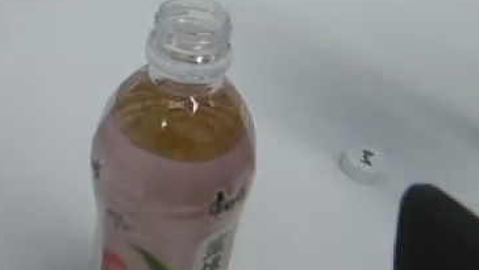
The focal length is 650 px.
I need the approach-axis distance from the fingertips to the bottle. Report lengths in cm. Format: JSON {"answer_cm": 10.1}
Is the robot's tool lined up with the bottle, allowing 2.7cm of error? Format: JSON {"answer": false}
